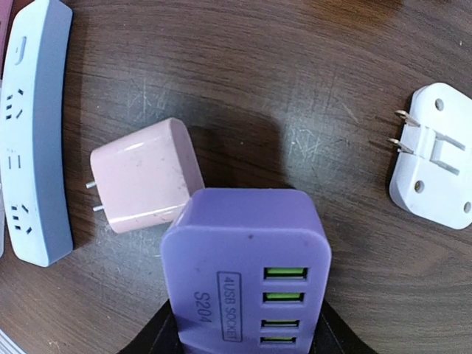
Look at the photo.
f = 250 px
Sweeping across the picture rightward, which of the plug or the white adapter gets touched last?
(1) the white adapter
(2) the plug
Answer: (1) the white adapter
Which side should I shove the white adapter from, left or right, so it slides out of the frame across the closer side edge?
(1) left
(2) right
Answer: (1) left
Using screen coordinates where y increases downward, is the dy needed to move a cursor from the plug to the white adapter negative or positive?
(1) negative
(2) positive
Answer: (1) negative
